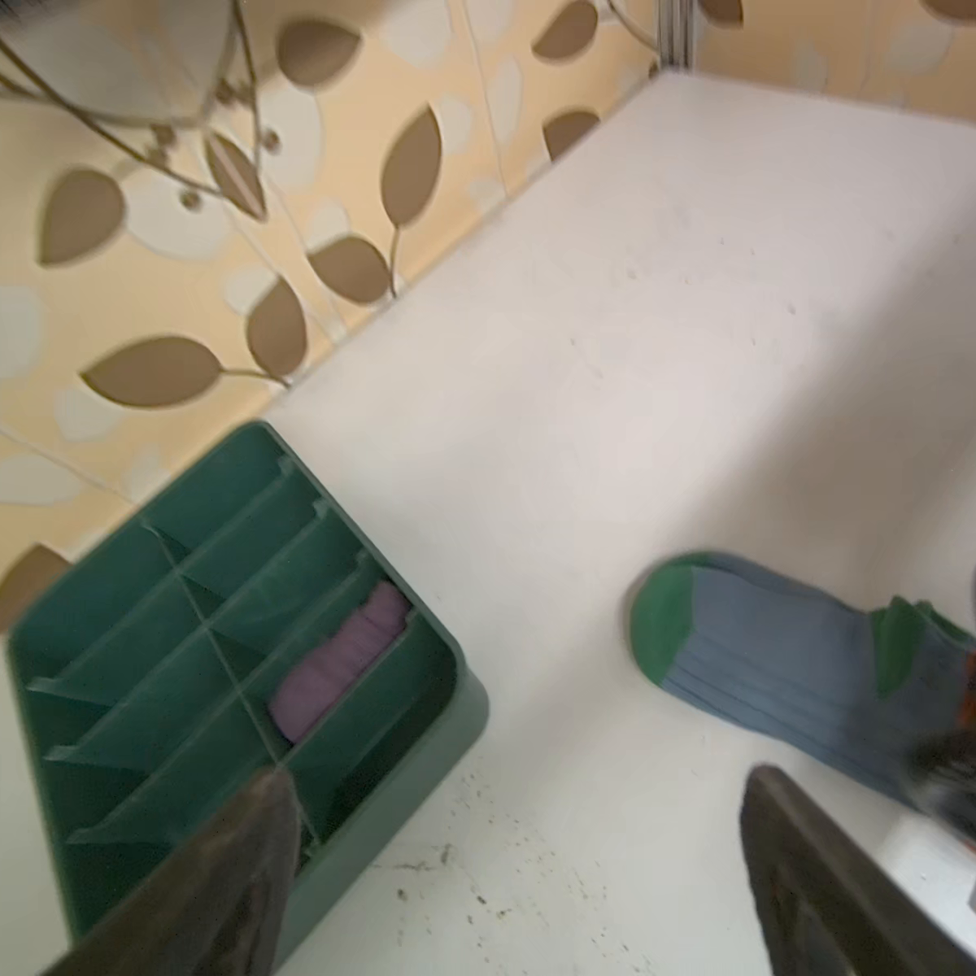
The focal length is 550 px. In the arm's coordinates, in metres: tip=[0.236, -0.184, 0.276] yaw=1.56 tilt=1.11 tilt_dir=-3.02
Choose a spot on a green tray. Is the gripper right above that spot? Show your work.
Green tray: pixel (161, 726)
Spot straight below the gripper: (631, 875)
Offset right in the picture: about -0.324 m
Offset up in the picture: about 0.088 m
Picture right, in the arm's axes = (cos(yaw), sin(yaw)) = (cos(1.56), sin(1.56)) = (0.011, 1.000)
Picture up, in the arm's axes = (-sin(yaw), cos(yaw)) = (-1.000, 0.011)
Move = offset right * picture right + offset up * picture up = -0.324 * (0.011, 1.000) + 0.088 * (-1.000, 0.011) = (-0.092, -0.323) m
Goal = tip + move = (0.236, -0.184) + (-0.092, -0.323) = (0.144, -0.507) m
Distance to move = sqrt((-0.092)^2 + (-0.323)^2) = 0.336 m
Lined up (within 0.02 m)? 0.336 >= 0.02, so no
